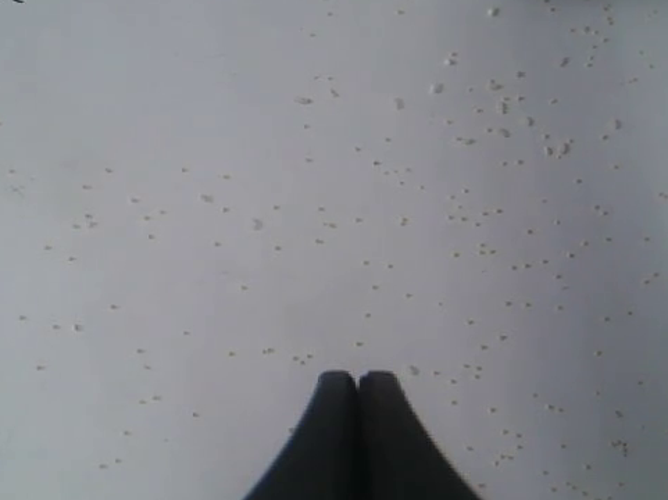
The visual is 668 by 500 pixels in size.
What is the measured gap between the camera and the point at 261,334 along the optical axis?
287 mm

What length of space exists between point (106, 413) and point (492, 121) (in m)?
0.21

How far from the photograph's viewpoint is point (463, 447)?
0.29 m

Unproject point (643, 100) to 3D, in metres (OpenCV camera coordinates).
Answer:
(0.143, -0.069, 0.315)

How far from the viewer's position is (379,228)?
0.30 meters

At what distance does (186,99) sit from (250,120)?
0.03m

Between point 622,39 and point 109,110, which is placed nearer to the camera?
point 109,110

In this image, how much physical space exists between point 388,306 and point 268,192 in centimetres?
7.1

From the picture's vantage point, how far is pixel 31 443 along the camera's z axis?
0.27 meters

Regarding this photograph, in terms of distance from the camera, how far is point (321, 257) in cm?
29.3

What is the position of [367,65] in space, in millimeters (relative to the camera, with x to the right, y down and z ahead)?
(15, -82, 301)

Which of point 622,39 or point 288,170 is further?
point 622,39

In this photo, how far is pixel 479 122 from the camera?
1.002 feet

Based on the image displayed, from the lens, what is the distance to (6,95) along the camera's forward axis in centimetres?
28.3

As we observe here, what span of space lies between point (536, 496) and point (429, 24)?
0.21 m

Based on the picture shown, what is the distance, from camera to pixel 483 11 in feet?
1.01

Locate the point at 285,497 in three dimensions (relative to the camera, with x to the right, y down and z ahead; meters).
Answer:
(-0.005, 0.028, 0.078)

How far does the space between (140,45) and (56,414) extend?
6.10 inches

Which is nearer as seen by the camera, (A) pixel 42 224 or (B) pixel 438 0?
(A) pixel 42 224

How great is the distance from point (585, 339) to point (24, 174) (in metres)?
0.25

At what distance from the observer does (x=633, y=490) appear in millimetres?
300
